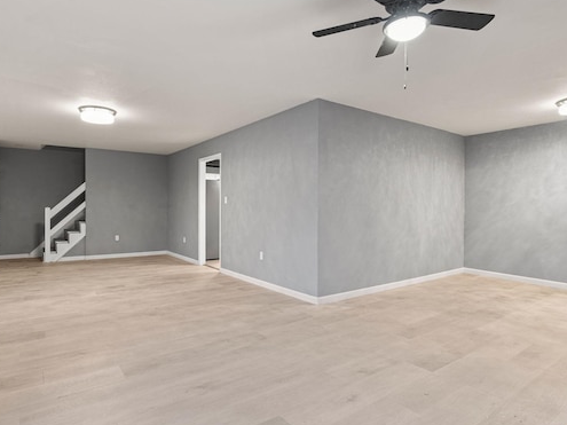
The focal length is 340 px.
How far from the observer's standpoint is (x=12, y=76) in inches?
129

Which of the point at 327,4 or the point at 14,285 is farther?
the point at 14,285

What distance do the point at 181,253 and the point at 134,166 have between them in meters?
2.46

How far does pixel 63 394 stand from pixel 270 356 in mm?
1471

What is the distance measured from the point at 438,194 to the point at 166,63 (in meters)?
4.89

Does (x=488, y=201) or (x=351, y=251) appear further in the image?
(x=488, y=201)

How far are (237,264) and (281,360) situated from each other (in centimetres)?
314

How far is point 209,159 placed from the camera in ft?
21.9

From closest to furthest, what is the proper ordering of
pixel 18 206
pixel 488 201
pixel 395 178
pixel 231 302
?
pixel 231 302, pixel 395 178, pixel 488 201, pixel 18 206

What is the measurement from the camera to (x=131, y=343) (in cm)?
294

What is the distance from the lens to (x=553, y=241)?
5.64 metres

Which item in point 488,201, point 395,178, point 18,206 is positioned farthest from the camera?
point 18,206

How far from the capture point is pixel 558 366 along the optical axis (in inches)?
110

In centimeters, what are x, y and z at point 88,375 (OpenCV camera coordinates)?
(-141, 117, 237)

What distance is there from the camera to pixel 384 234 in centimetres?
513

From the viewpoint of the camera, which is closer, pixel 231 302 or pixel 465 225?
pixel 231 302

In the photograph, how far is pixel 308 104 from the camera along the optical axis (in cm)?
439

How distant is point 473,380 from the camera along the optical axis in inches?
99.0

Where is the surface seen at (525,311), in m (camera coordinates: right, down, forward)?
(2.83, 1.16, 4.27)

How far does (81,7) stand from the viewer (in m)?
2.18

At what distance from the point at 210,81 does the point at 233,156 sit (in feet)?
7.66

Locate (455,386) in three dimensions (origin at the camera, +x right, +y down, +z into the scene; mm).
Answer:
(1155, 1180, 2427)

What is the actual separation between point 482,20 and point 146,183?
7.73 metres
